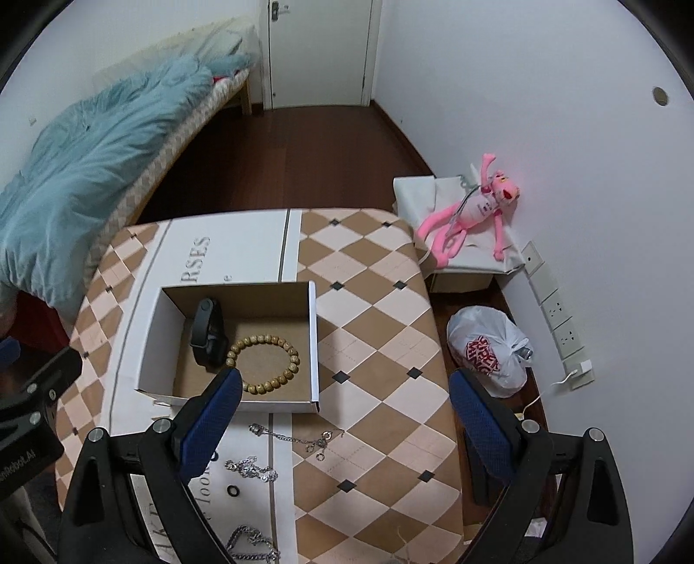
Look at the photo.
Operator: I need the actual distance from the surface at (149, 477) to the surface at (323, 172), not the on-screen one.
Robot: 141.8 centimetres.
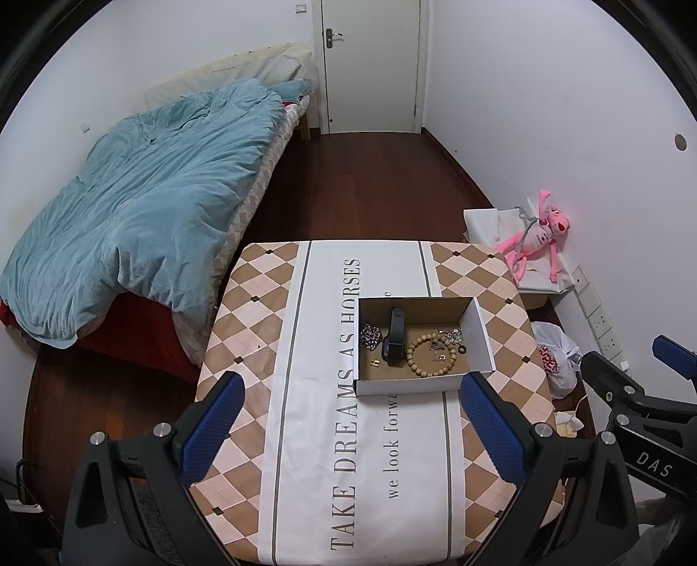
Operator: I need the actual distance from the surface at (407, 88) to the surface at (388, 78), not the on-screen one.
Robot: 19.3 centimetres.
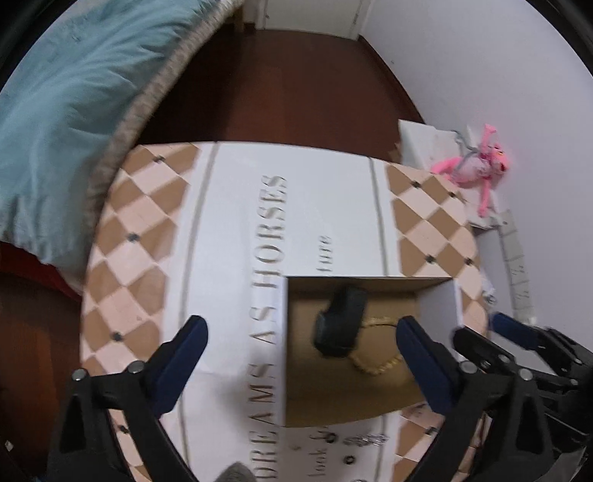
Operator: I need the actual distance from the surface at (375, 107) to the surface at (447, 254), not the on-screen one.
Robot: 116.9 centimetres.
